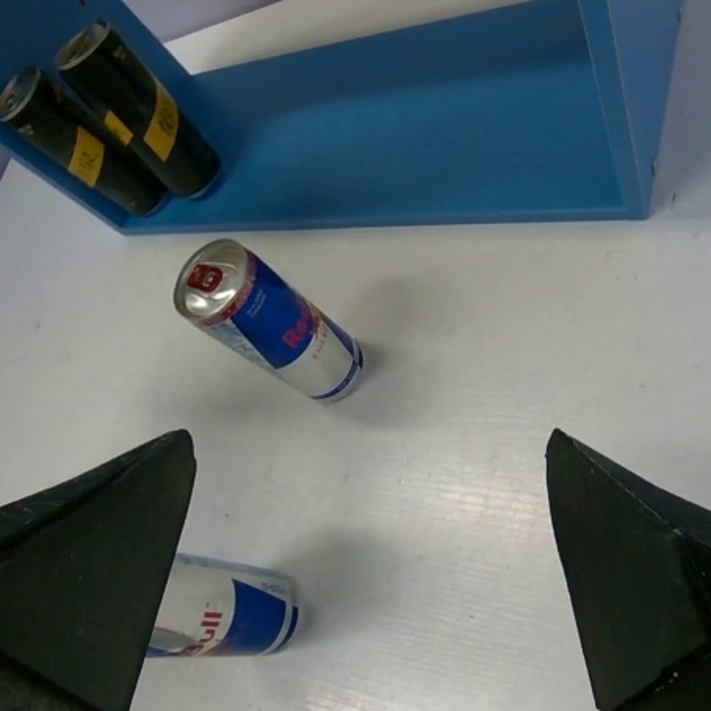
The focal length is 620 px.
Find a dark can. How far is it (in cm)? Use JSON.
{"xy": [96, 61], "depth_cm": 46.0}
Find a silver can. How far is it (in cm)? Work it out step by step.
Pixel: (227, 290)
Edge pixels: (248, 359), (294, 290)
Size in the image = sqrt((294 - 248)**2 + (359 - 290)**2) = 83 px
Real size ~ 4.8 cm
Distance = focal length * real size / size in the image = 620 * 4.8 / 83 = 35.9 cm
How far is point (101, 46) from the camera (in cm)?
45.8
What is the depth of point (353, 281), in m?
0.47
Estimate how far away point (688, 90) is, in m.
0.39
